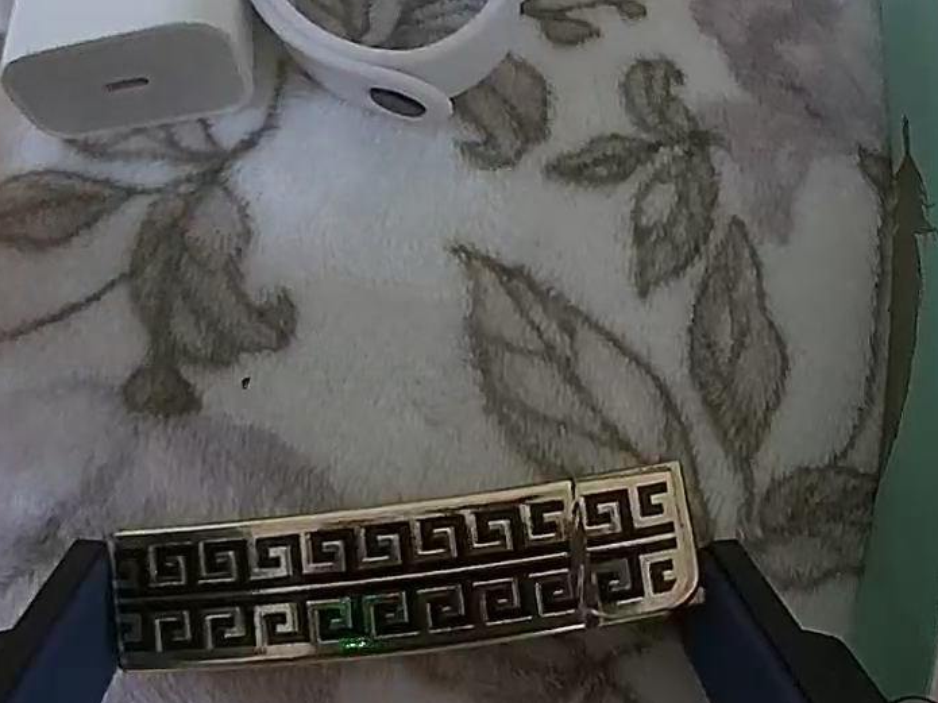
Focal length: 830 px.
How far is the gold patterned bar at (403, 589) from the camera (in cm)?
11.3
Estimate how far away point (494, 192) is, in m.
0.14
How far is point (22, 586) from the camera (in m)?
0.12
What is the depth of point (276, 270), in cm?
13.4
